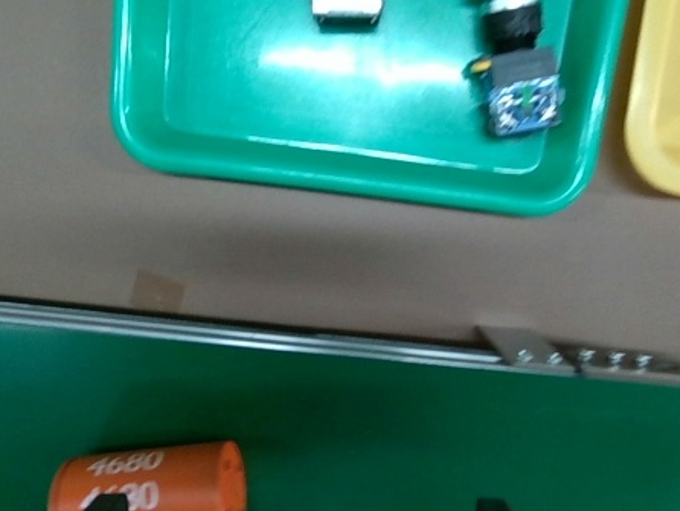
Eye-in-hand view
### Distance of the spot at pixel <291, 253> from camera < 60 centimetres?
Yes

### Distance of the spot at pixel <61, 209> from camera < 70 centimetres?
Yes

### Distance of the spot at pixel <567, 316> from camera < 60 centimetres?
Yes

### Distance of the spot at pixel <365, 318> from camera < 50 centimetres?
Yes

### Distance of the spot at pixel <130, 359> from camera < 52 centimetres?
Yes

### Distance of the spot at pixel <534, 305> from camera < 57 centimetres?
Yes

